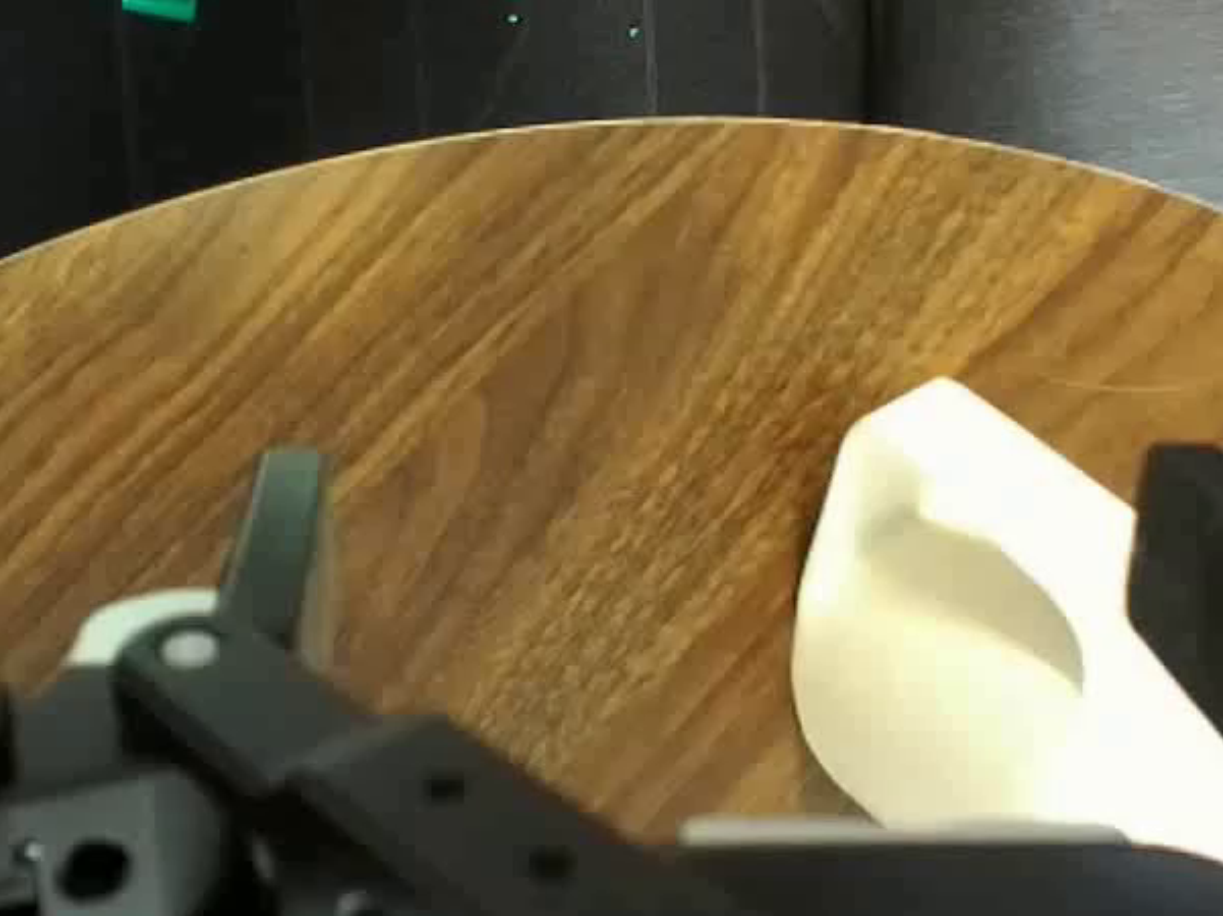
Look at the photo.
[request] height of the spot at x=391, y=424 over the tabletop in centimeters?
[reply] 0 centimetres
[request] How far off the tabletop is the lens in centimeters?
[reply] 30 centimetres
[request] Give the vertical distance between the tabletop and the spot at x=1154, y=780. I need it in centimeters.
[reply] 10 centimetres
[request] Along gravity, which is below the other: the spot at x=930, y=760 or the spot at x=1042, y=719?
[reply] The spot at x=930, y=760
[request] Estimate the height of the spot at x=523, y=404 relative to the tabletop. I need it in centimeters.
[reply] 0 centimetres
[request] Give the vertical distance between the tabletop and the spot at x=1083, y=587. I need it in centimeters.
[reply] 8 centimetres
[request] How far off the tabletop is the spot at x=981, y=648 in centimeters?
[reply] 6 centimetres
